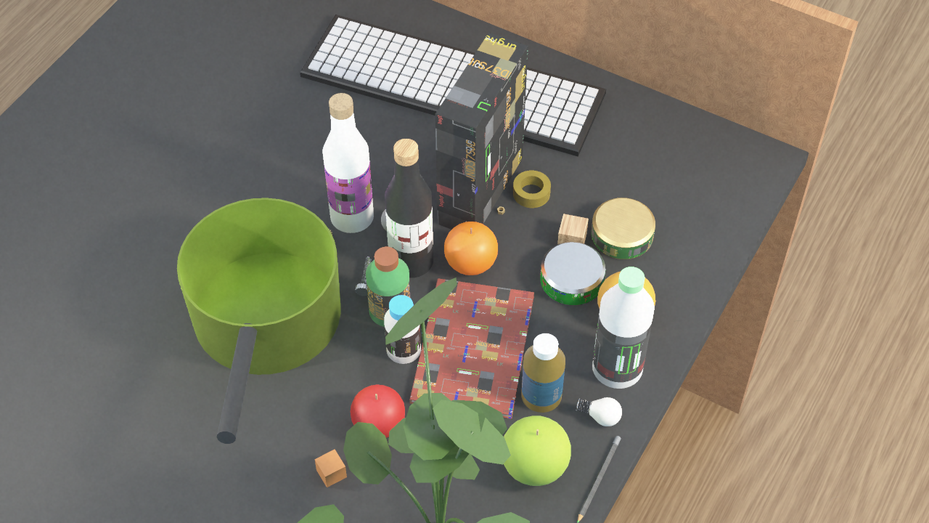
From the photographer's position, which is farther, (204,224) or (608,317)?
(204,224)

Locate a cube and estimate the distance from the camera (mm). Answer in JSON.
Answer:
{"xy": [573, 229], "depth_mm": 1961}

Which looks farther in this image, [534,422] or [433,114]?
[433,114]

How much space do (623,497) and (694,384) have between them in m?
0.26

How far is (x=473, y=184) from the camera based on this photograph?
1903 millimetres

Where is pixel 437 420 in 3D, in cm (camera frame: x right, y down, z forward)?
(-2.7, 16.0, 147.1)

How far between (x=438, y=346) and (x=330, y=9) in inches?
25.63

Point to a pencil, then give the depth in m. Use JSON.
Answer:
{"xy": [599, 478], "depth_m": 1.770}

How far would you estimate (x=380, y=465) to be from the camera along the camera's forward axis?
5.158 ft

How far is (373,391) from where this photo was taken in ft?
5.84

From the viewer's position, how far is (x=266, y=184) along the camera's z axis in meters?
2.05

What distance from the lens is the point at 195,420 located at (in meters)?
1.82

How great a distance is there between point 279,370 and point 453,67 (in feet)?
1.85

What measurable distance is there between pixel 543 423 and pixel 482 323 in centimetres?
21.1

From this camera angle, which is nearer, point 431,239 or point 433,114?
point 431,239

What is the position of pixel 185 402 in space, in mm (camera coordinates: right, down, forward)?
(-352, 177, 1841)

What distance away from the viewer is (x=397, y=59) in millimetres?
2171

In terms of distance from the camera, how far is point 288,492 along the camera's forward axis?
1.77m

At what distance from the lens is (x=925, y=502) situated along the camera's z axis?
256.4 cm
